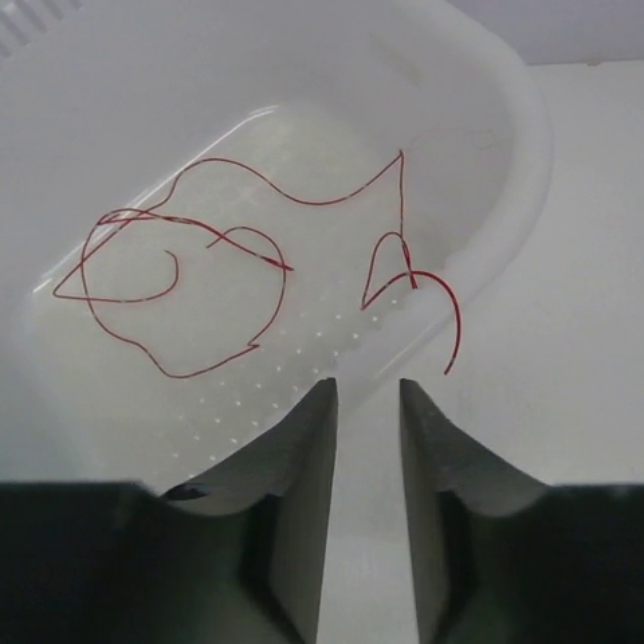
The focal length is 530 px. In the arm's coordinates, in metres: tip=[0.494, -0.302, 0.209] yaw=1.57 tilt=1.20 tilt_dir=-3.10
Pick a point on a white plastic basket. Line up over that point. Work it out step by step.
White plastic basket: pixel (78, 103)
Where the gripper would land: (405, 451)
Offset right in the image ≈ -0.197 m
Offset up in the image ≈ 0.209 m
Image right, in the arm's axes = (cos(yaw), sin(yaw)) = (cos(1.57), sin(1.57)) = (0.001, 1.000)
Image up, in the arm's axes = (-sin(yaw), cos(yaw)) = (-1.000, 0.001)
Move = offset right × image right + offset up × image up = -0.197 × (0.001, 1.000) + 0.209 × (-1.000, 0.001) = (-0.209, -0.197) m
Target = tip + move = (0.494, -0.302) + (-0.209, -0.197) = (0.285, -0.499) m
Distance to move = √((-0.209)² + (-0.197)²) = 0.287 m
Already lined up (within 0.02 m)? 0.287 ≥ 0.02, so no
